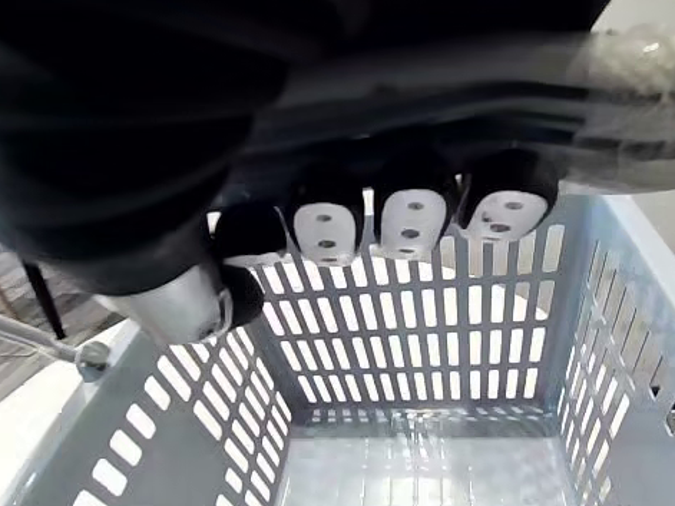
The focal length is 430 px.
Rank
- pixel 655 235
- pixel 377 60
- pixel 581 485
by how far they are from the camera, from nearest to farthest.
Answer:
1. pixel 377 60
2. pixel 655 235
3. pixel 581 485

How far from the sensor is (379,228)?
0.092 metres

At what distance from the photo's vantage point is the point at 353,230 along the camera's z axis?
0.293 feet

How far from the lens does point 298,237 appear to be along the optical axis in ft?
0.302

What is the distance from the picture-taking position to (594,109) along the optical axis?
7.4 cm

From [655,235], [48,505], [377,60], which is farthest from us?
[655,235]

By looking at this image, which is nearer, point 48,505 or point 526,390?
point 48,505

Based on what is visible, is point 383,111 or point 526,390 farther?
point 526,390

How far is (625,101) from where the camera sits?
0.239 feet

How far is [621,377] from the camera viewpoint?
20.1cm

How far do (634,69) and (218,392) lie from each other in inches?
10.47

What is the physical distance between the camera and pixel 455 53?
0.222 feet

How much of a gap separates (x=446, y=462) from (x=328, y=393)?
0.349ft

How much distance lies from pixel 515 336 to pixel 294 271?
16.0 cm

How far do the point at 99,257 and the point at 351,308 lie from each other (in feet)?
0.813

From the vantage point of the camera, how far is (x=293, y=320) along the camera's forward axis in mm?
318

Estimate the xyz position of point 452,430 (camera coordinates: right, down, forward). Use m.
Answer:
(0.092, 0.143, 0.345)

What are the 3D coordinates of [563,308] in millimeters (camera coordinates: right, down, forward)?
(142, 35, 275)

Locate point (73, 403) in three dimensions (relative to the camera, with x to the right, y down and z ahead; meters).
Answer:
(-0.109, 0.062, 0.173)

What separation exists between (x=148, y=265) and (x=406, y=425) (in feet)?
1.080

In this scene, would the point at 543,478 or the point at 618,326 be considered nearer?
the point at 618,326

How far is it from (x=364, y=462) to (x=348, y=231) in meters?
0.303

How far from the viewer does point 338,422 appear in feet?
1.213
